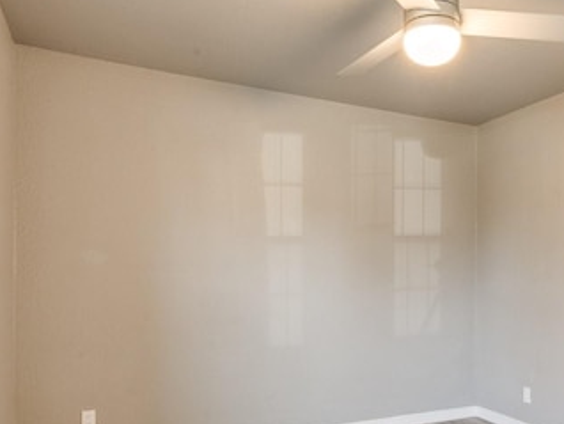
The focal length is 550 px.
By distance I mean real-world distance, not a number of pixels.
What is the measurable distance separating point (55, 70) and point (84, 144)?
0.46m

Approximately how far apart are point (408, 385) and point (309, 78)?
252 cm

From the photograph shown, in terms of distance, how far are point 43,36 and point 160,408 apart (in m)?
2.35

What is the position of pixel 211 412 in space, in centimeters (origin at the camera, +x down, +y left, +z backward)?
(142, 48, -385)

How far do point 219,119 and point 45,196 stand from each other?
3.94 feet

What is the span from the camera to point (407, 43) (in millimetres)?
2203

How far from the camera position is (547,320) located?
12.2ft

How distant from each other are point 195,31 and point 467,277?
2.88m

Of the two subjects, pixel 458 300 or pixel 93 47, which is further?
pixel 458 300

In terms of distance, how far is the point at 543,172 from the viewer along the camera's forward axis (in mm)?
3904

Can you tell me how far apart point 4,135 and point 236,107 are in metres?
1.42

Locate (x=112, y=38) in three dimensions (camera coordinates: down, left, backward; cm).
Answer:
(-95, 91, -353)

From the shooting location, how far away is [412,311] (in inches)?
174

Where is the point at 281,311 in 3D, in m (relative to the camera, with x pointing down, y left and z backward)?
(0.75, -0.01, -4.08)

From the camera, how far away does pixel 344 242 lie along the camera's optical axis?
4.29m

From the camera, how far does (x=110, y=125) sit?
392 cm

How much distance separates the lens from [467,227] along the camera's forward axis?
466cm

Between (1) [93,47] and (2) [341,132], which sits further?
(2) [341,132]

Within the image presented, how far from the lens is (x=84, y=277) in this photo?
3750 mm

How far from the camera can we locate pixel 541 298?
149 inches
